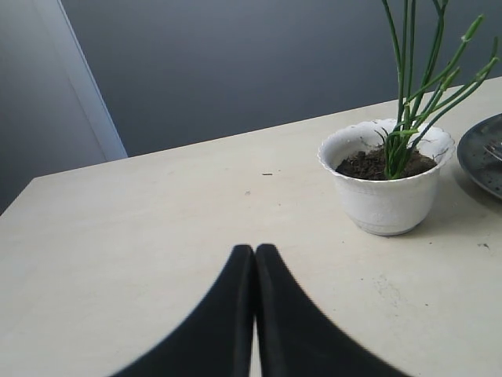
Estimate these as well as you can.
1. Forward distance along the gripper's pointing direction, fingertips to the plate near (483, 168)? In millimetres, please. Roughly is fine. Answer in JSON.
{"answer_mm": 327}
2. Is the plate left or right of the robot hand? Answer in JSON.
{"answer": "right"}
